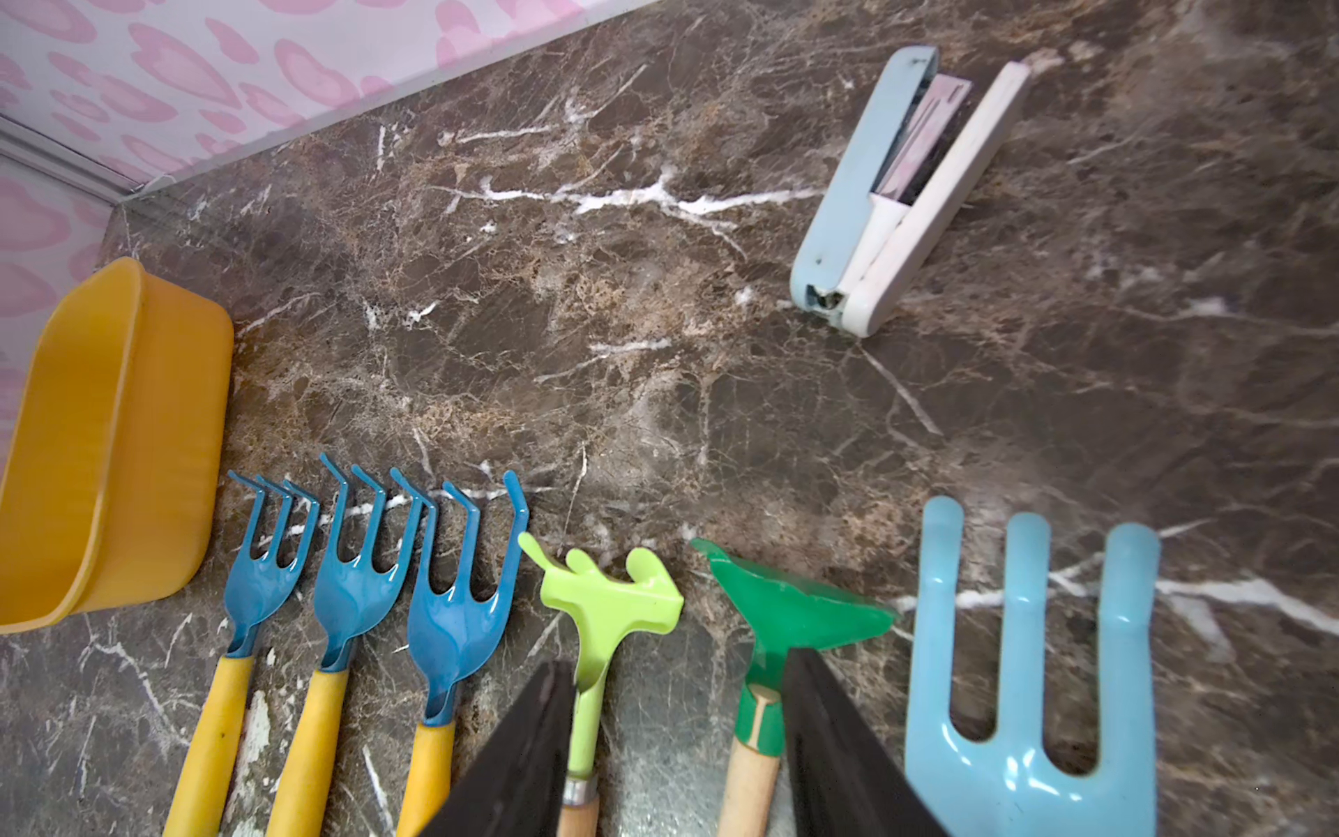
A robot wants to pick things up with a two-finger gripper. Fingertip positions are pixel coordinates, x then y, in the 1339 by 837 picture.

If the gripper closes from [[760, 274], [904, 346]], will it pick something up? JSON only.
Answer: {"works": false, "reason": "off_balance"}

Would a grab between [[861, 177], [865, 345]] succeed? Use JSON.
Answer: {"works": false, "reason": "finger_hits_object"}

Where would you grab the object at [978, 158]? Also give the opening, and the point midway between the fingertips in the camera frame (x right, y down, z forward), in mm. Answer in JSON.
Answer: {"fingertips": [[821, 178], [974, 238]], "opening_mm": 68, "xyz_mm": [96, -84, 198]}

